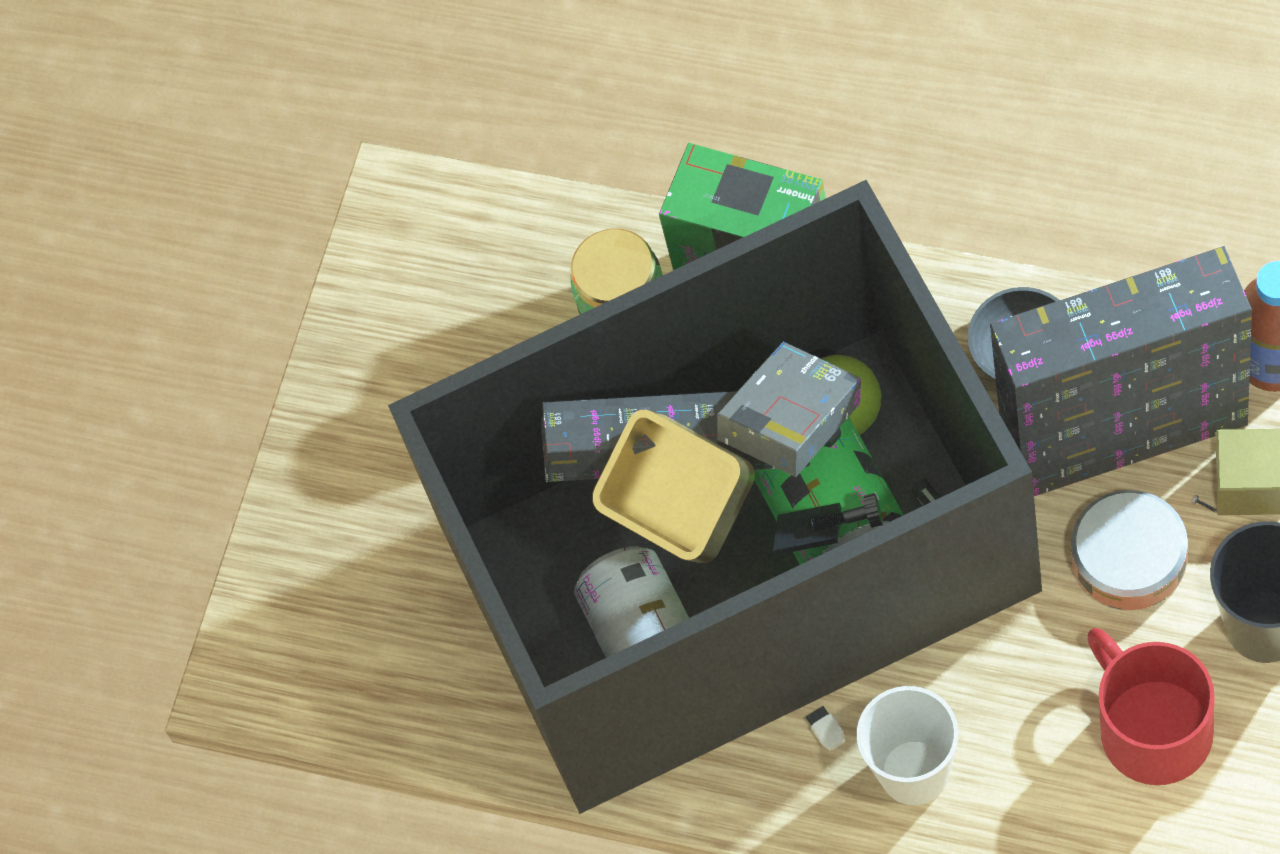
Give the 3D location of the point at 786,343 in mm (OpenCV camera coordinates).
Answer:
(105, -60, 2856)

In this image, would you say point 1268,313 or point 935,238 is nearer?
point 1268,313

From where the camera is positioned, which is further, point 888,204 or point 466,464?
point 888,204

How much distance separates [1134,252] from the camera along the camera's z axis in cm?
385.8

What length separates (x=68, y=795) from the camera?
3.76 metres

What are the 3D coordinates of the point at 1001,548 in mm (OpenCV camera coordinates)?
(258, 87, 2840)

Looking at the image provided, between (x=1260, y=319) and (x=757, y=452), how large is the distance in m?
0.39

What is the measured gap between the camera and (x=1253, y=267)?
3835 millimetres

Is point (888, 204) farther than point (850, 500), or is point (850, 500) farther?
point (888, 204)

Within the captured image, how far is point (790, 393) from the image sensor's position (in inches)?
111.09

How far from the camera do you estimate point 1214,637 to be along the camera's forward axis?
2.91 meters

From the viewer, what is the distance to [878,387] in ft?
9.78

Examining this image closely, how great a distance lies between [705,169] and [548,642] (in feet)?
1.22

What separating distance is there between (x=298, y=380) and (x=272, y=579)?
6.59 inches

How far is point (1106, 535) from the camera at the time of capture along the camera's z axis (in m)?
2.92

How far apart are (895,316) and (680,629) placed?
342mm

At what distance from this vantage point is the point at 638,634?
2.90m
